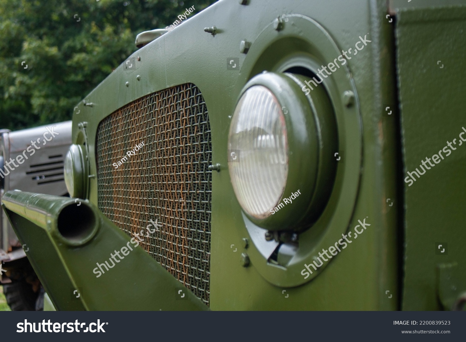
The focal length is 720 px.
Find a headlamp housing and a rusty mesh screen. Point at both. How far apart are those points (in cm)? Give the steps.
Headlamp housing: at (282, 152), depth ≈ 89.4 cm
Rusty mesh screen: at (162, 179), depth ≈ 129.6 cm
Gap in the image plane ≈ 19.2 cm
Depth gap = 129.6 − 89.4 = 40.2 cm
Straight-line distance = √(gap in the image plane² + depth gap²) = √(19.2² + 40.2²) = 44.5 cm
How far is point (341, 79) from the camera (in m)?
0.865
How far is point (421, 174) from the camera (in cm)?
82.9
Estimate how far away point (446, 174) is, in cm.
83.9
